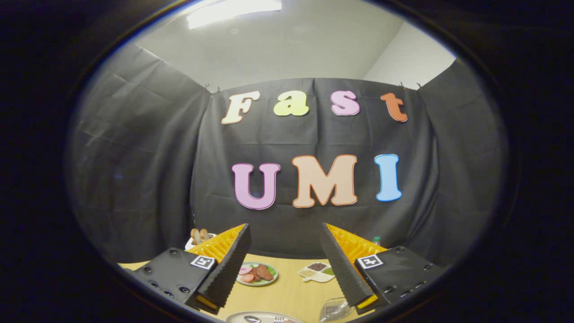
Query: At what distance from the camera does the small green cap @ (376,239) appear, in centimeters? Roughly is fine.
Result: 40 centimeters
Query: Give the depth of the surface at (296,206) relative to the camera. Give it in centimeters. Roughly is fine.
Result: 71 centimeters
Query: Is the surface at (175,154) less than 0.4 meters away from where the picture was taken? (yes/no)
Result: no
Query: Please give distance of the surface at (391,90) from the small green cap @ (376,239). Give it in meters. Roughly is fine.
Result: 1.06 meters
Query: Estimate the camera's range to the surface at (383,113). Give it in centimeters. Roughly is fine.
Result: 71 centimeters
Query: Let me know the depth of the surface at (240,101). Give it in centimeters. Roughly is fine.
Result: 91 centimeters
